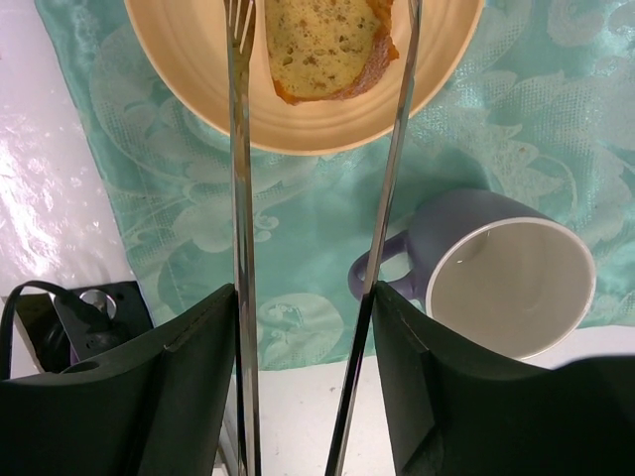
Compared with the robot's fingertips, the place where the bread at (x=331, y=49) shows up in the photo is higher.
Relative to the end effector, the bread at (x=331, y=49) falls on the right.
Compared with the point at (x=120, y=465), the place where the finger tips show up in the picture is higher.
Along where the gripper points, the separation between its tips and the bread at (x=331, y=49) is 15 cm.
